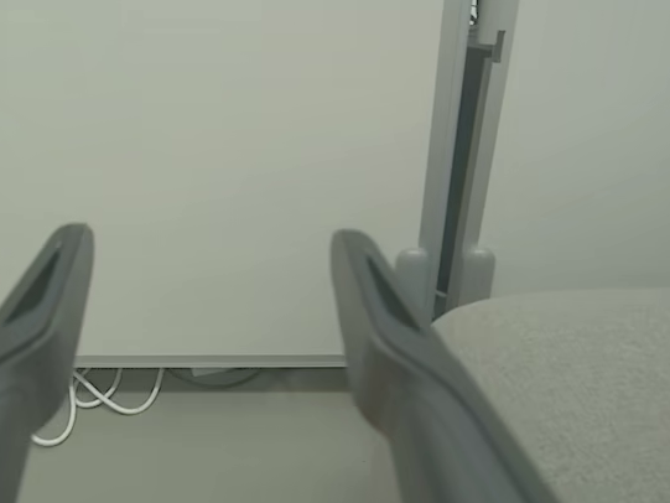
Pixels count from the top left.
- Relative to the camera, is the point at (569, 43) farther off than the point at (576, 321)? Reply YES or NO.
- YES
